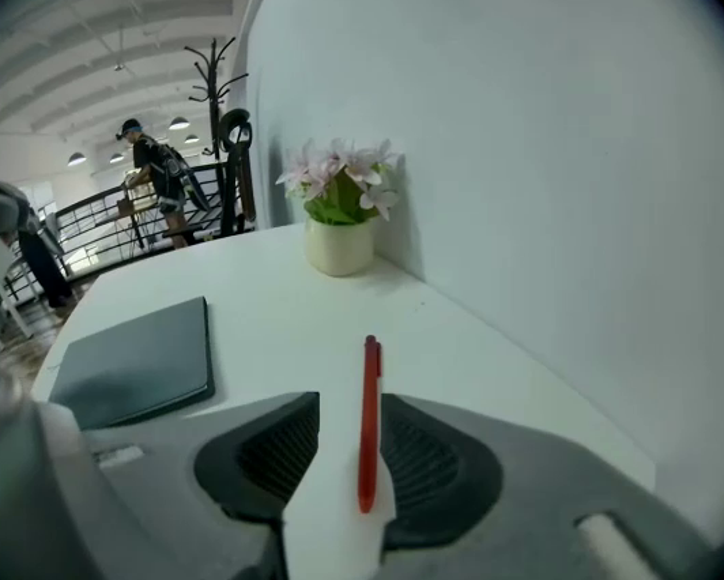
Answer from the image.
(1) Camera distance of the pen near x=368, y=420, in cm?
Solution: 14.2
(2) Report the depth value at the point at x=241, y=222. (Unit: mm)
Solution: 895
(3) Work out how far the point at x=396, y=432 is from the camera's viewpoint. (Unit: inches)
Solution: 3.4
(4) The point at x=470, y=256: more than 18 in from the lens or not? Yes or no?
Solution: No
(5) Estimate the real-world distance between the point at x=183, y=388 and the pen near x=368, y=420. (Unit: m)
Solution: 0.160
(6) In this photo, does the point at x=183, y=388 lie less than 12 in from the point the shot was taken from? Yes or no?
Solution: Yes
